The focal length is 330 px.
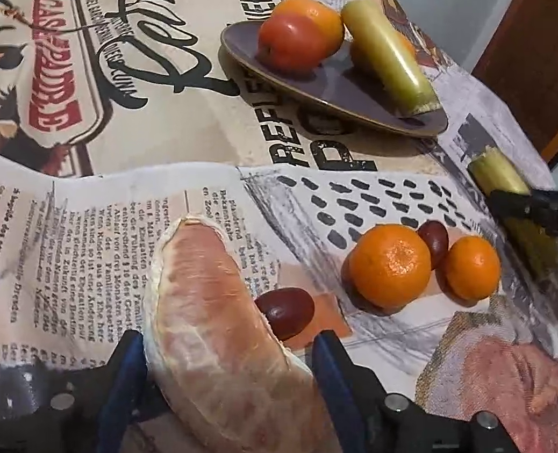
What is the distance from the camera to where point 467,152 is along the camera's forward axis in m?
0.26

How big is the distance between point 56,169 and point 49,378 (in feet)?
0.37

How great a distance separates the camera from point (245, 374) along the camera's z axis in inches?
3.60

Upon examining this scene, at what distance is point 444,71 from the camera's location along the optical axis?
14.03 inches

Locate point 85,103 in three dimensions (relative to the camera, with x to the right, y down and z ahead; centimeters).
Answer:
(-12.0, -8.2, 17.5)

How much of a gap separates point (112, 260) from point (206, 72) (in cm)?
15.3

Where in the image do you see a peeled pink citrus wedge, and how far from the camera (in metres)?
[215, 314], 0.100 metres

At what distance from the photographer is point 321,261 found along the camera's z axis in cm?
15.1

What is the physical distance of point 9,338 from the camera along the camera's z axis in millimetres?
78

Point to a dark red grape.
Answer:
(286, 310)

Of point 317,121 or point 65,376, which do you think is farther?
point 317,121

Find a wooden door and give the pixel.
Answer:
(555, 41)

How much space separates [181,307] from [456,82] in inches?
16.35

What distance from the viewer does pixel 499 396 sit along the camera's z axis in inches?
4.92

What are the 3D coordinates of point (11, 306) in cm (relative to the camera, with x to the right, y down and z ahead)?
(-9.2, 2.7, 8.5)

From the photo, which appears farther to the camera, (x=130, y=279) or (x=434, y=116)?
(x=434, y=116)

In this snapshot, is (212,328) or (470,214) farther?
(470,214)

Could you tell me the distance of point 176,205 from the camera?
0.15 meters

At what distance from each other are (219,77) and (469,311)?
21.4 centimetres

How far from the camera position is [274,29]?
203mm
